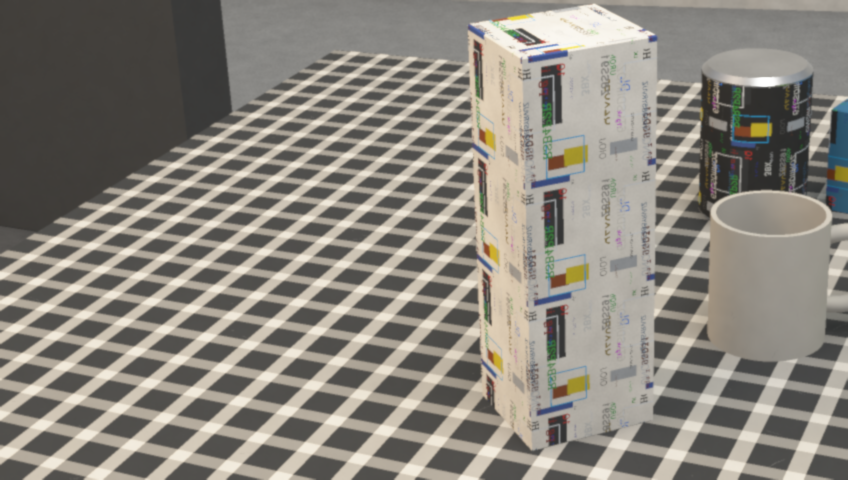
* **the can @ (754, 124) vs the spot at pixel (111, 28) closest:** can @ (754, 124)
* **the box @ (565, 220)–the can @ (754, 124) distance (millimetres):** 302
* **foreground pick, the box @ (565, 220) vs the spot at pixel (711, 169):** box @ (565, 220)
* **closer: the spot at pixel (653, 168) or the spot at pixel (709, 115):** spot at pixel (653, 168)
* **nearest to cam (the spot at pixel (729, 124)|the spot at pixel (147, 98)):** spot at pixel (729, 124)
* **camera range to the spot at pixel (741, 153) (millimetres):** 1041
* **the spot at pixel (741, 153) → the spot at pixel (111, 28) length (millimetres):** 1904
